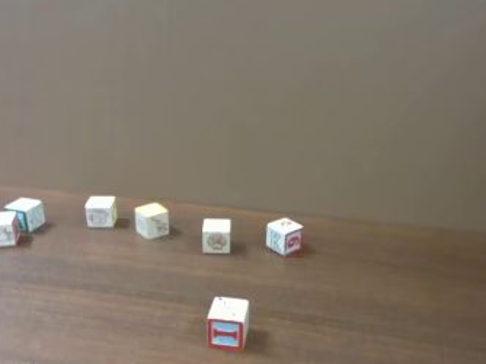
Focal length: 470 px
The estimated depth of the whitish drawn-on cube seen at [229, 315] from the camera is 378 millimeters.
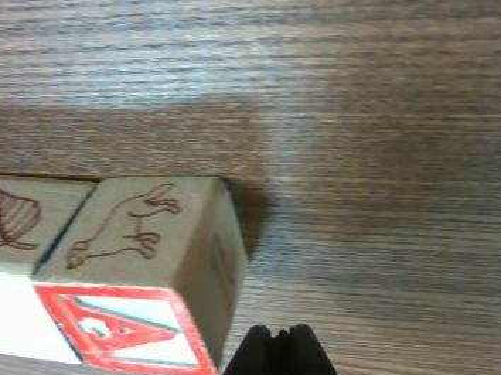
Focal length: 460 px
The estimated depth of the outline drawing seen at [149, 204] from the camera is 94 millimeters.
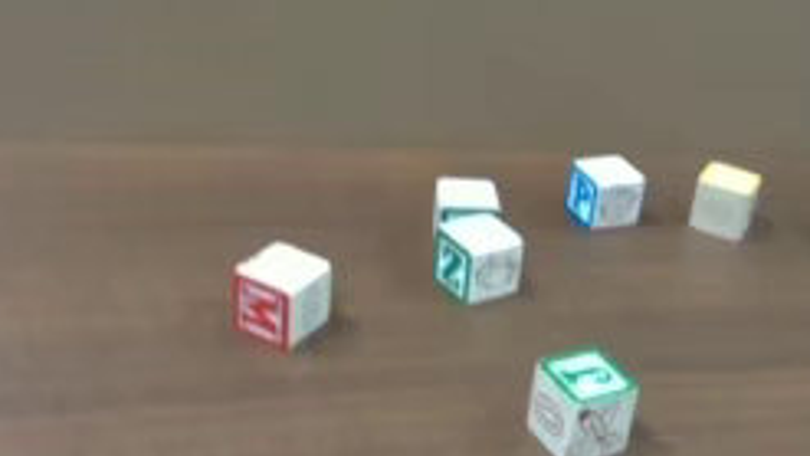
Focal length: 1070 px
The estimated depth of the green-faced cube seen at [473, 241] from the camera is 493 millimeters.
